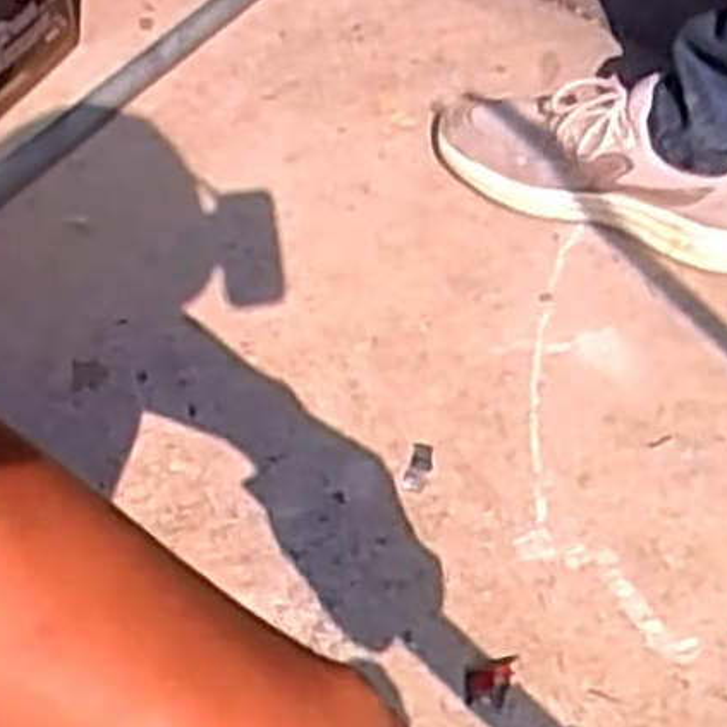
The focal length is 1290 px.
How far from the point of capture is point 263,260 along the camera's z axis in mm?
995

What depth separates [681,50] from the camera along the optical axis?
0.929 metres

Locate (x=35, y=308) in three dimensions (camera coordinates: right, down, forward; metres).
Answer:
(-0.245, -0.041, 0.947)

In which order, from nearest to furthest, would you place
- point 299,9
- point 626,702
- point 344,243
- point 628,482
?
point 626,702, point 628,482, point 344,243, point 299,9

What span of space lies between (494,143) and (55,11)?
1.270ft

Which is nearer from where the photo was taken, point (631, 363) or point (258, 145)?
point (631, 363)

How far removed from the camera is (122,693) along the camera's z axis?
295 mm

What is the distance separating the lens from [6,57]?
40.38 inches

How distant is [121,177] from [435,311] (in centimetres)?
28.1

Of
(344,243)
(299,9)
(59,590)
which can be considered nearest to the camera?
(59,590)

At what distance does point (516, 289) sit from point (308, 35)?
0.328 metres

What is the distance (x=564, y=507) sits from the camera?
0.890 m

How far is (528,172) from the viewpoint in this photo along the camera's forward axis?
1.010 metres

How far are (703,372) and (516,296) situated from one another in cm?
14.6

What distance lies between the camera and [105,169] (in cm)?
103.9

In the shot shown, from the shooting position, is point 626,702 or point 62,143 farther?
point 62,143

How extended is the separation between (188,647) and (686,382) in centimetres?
70.6

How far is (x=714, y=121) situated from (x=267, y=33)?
41.8 cm

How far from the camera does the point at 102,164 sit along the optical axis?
104.1 centimetres

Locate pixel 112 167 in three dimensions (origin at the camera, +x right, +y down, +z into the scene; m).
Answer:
(-0.206, -0.161, 1.040)

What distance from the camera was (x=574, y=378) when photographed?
37.31 inches

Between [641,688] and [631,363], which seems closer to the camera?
[641,688]

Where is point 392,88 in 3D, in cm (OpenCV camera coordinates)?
(2.5, -23.8, 110.8)
